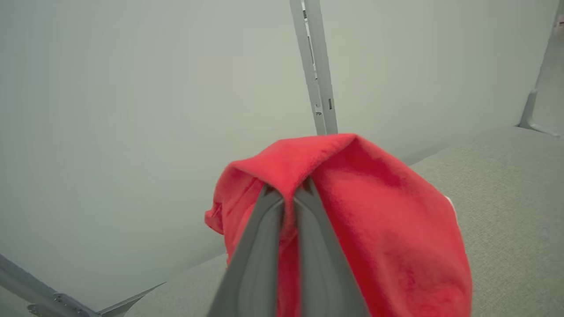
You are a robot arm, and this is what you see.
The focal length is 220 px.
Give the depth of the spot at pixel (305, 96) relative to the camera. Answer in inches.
Roughly 25 in.
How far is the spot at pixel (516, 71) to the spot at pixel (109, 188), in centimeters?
Roughly 151 cm.
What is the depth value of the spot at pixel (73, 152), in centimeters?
Roughly 51 cm.
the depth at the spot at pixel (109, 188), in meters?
Roughly 0.58 m.
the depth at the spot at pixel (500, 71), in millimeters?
Roughly 810 mm.
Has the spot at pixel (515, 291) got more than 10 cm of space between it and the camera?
Yes.
